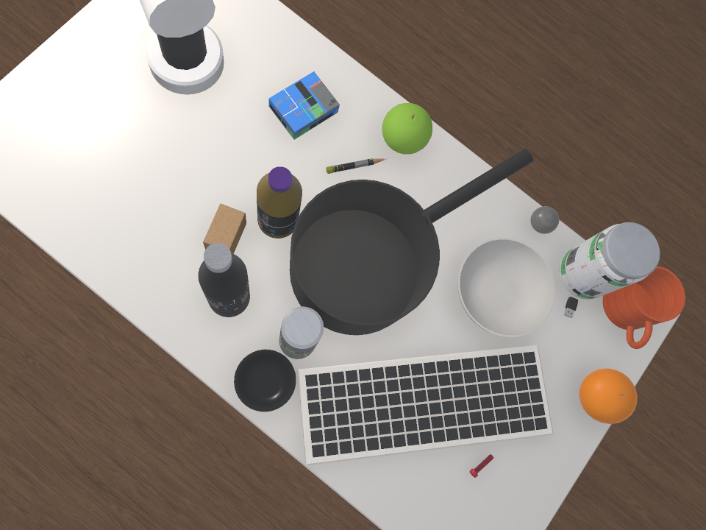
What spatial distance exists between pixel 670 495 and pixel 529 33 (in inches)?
59.64

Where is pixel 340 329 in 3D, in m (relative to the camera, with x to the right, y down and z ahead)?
(-0.018, 0.090, 0.904)

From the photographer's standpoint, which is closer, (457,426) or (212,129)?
(457,426)

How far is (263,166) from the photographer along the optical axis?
98.7cm

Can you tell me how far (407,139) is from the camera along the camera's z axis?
96.3cm

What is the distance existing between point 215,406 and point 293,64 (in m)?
1.051

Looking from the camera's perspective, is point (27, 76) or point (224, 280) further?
point (27, 76)

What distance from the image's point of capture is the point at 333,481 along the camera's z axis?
2.920 feet

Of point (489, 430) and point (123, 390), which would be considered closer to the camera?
point (489, 430)

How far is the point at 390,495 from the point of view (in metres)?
0.895

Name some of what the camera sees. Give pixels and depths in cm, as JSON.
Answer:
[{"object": "pot", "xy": [373, 249], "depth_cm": 97.4}, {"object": "bolt", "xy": [481, 466], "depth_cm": 91.2}]

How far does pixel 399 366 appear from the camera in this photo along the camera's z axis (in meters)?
0.923

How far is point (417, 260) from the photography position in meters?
0.968

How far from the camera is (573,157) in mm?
2091

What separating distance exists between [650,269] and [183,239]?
65.3 centimetres

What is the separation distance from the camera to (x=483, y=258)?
0.982 m

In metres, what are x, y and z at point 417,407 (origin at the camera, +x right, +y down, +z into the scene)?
(0.091, 0.201, 0.912)
